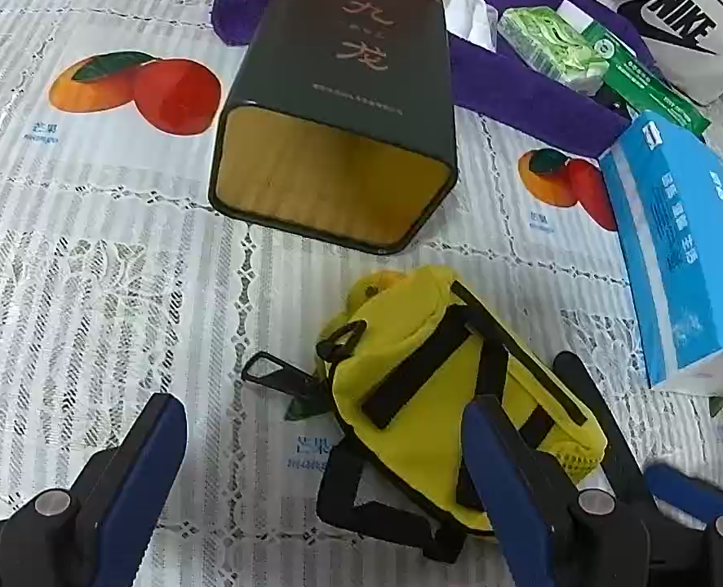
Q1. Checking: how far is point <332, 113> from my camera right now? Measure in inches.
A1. 5.8 in

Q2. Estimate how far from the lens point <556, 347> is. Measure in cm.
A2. 21.8 cm

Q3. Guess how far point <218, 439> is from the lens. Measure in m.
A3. 0.152 m

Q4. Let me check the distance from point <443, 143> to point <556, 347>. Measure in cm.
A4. 11.4 cm

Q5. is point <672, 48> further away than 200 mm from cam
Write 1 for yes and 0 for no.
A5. 1

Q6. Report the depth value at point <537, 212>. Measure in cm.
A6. 25.6 cm

